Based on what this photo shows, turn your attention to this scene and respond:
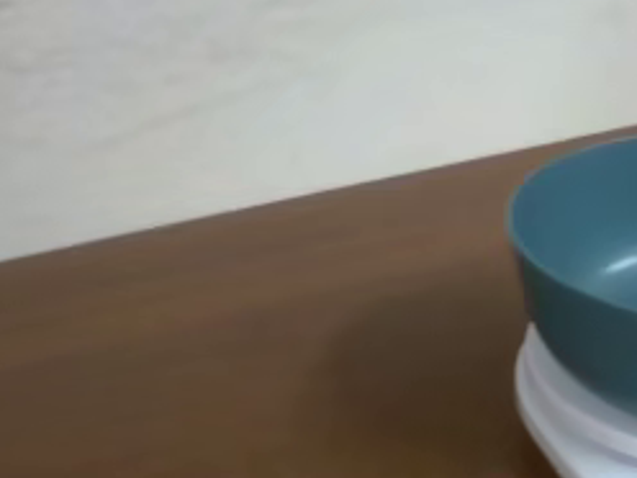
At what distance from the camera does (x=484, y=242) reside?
539 mm

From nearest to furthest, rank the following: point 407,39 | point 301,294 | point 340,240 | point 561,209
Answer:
point 561,209 < point 301,294 < point 340,240 < point 407,39

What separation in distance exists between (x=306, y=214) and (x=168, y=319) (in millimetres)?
151

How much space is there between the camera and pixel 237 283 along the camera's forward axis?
53.6 cm

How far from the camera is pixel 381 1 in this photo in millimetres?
602

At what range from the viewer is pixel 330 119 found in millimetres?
628

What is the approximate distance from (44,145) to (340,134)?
207 mm

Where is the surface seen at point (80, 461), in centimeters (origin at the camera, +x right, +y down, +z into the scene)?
(-11.0, 10.4, 39.8)

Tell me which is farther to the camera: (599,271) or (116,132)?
(116,132)

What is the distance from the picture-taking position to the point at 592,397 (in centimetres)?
32.1

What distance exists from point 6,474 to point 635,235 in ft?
1.041

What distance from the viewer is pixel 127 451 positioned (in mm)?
401

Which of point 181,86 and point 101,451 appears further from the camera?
point 181,86

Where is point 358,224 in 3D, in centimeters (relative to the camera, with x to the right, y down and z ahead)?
(2.9, -0.9, 59.0)

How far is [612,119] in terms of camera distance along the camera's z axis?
67.9cm

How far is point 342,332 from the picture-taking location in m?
0.463

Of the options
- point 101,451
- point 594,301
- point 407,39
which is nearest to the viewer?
point 594,301

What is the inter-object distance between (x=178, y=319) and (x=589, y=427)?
0.269 metres

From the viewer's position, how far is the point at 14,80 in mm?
572

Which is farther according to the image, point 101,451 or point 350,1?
point 350,1

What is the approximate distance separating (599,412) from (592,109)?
16.31 inches

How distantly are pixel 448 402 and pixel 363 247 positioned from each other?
7.06 inches

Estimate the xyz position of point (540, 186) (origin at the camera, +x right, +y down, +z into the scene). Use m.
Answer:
(0.098, -0.023, 0.362)
